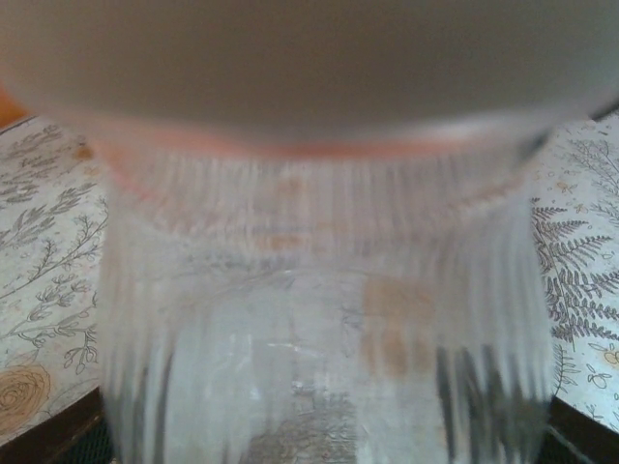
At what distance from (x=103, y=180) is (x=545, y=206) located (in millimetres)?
379

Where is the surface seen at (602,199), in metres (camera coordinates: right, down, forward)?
(0.243, -0.026, 0.311)

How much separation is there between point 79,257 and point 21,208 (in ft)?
0.306

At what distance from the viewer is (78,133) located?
1.318 ft

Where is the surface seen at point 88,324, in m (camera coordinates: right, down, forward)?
(-0.132, 0.055, 0.223)

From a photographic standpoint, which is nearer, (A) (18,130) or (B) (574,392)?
(B) (574,392)

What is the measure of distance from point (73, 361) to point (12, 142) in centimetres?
30.8

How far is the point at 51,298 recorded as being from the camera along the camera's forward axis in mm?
237

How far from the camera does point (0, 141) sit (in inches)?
15.47

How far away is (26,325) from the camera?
0.222 m

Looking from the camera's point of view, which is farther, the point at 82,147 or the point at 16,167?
the point at 82,147

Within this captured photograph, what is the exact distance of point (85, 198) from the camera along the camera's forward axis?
0.316 m

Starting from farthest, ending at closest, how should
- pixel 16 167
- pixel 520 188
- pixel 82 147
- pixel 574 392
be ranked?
1. pixel 82 147
2. pixel 16 167
3. pixel 520 188
4. pixel 574 392

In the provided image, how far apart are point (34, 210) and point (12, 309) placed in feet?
0.351

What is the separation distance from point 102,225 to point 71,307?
7.8 cm

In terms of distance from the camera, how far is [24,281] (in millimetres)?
248

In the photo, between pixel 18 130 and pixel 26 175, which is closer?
pixel 26 175

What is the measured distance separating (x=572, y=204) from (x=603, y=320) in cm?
12.0

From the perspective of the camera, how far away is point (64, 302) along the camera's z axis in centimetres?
23.5

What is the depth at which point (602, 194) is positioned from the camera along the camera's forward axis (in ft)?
1.034

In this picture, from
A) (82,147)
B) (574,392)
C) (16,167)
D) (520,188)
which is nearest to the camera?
(574,392)

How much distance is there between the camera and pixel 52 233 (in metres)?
0.284

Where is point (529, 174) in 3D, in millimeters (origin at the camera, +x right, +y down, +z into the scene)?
(199, -52, 340)
